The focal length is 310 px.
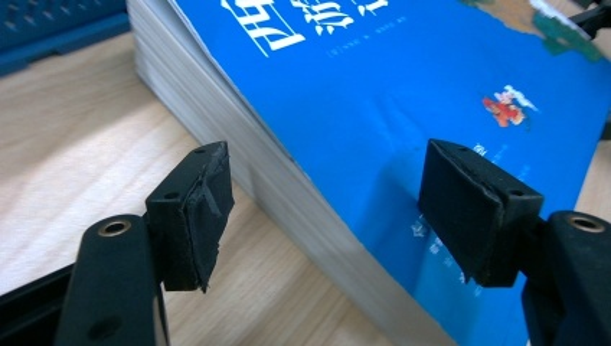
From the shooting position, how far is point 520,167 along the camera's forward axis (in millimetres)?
128

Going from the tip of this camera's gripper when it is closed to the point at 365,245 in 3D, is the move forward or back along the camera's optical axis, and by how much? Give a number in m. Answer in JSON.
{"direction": "back", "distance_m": 0.020}

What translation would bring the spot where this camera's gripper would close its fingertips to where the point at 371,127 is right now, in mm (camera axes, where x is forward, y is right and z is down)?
(1, 18, -11)

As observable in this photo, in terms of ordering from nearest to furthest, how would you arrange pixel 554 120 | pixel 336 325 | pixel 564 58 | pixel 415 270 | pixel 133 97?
pixel 415 270 < pixel 336 325 < pixel 133 97 < pixel 554 120 < pixel 564 58

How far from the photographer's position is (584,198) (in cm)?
18.7

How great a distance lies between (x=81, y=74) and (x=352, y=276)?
0.135 metres

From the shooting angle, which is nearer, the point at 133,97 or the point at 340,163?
the point at 340,163

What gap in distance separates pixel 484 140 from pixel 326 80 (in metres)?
0.072

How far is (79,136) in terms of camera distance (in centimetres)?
11.7

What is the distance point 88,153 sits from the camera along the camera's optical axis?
0.115 m

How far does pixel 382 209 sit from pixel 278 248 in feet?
0.145

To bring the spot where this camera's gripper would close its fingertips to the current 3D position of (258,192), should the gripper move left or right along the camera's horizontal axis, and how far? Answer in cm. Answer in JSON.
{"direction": "left", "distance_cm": 2.2}

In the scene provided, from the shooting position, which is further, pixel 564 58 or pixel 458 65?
pixel 564 58

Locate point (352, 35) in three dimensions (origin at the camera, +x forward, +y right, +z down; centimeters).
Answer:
(12.8, 1.9, -5.7)

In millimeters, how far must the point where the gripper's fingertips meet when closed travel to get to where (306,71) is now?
31

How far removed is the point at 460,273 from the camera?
3.66 inches

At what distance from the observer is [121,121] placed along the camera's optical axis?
0.124m

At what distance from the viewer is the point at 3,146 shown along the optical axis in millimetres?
108

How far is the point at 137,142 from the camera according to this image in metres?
0.122

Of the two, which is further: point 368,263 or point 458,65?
point 458,65

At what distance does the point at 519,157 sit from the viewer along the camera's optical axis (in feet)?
0.430

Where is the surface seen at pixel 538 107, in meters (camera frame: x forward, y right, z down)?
(0.154, 0.115, -0.033)

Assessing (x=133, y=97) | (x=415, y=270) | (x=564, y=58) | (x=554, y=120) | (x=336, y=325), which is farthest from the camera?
(x=564, y=58)

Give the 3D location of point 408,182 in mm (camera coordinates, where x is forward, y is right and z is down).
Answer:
(98, 32, 3)

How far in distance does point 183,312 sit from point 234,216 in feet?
0.118

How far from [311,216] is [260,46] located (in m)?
0.059

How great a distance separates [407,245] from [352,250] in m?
0.016
